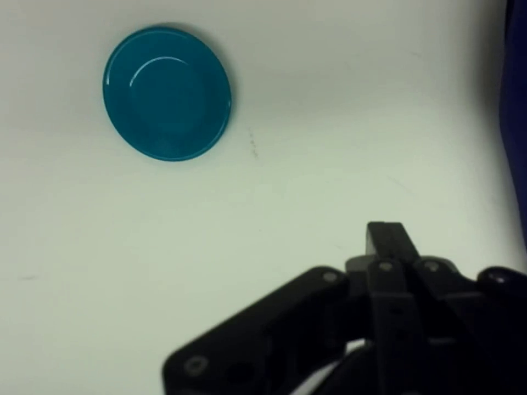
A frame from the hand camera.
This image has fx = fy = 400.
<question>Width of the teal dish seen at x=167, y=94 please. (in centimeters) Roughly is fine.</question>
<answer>10</answer>
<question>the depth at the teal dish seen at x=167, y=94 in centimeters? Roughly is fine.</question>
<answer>31</answer>
